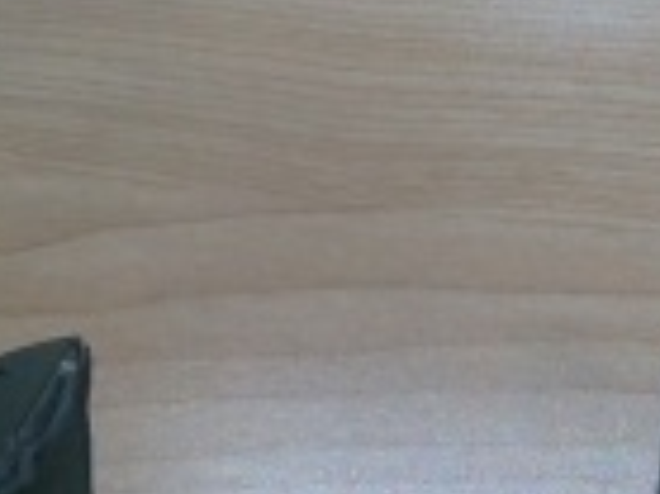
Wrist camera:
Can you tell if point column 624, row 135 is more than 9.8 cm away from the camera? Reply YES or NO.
YES
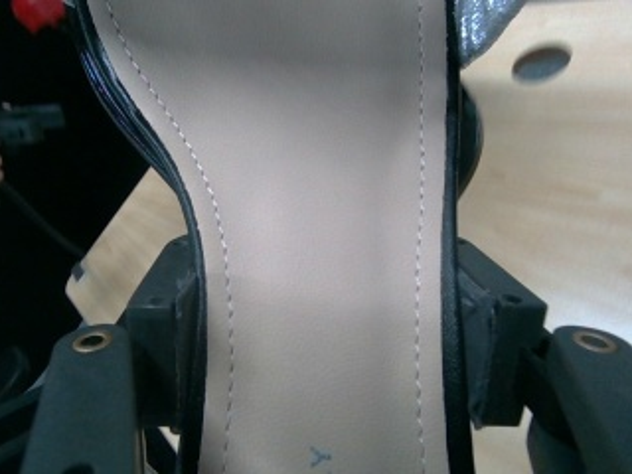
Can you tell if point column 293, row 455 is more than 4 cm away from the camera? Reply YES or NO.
YES
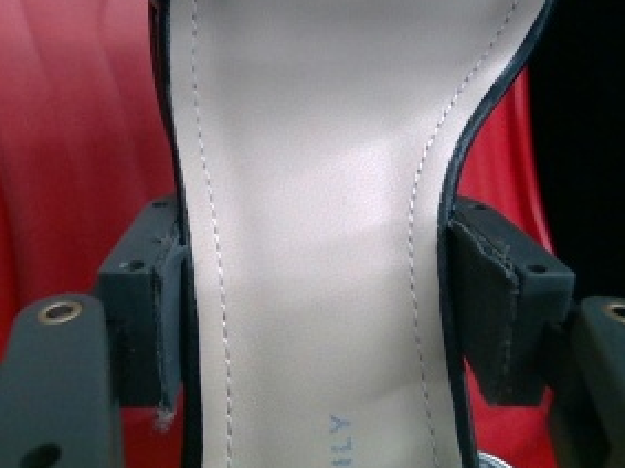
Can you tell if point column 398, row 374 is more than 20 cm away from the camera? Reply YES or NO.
NO
